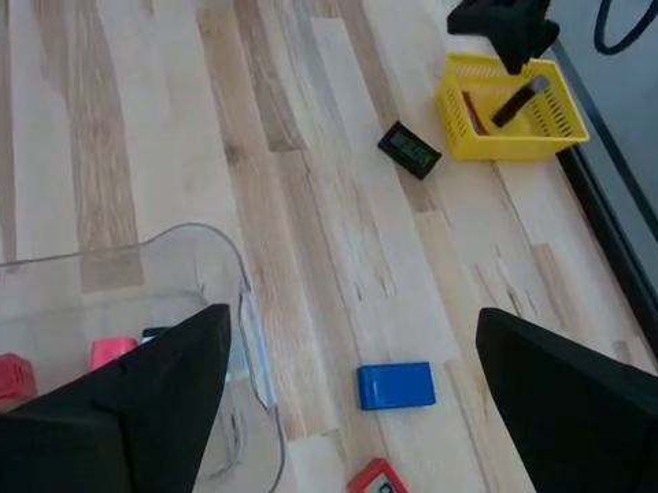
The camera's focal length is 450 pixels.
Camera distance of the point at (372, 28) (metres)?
0.554 metres
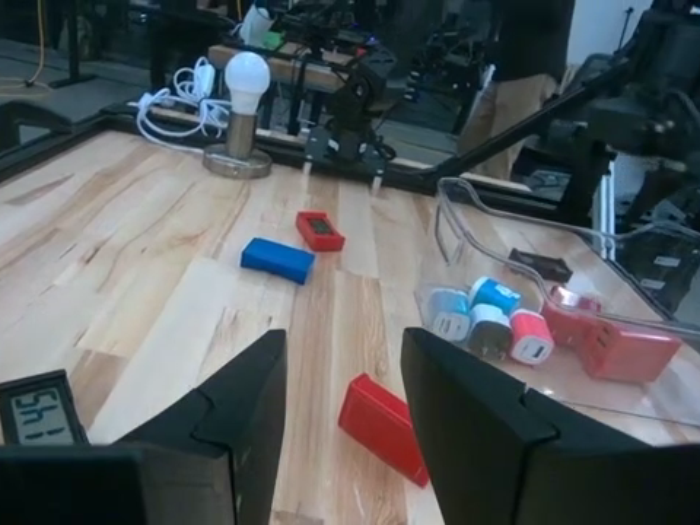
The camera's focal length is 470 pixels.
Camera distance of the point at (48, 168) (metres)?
0.523 metres
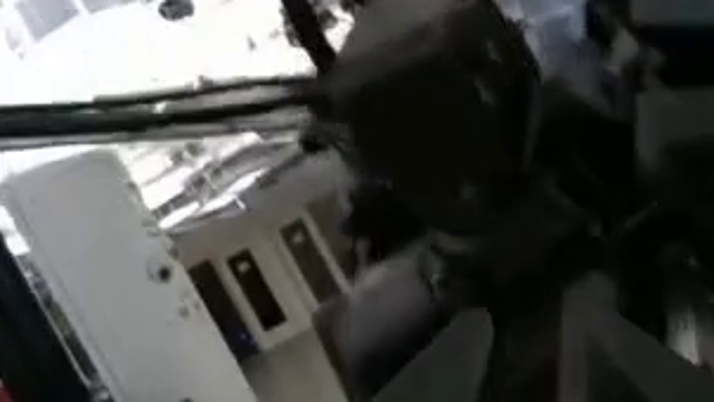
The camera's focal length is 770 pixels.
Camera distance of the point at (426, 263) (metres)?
0.231 metres
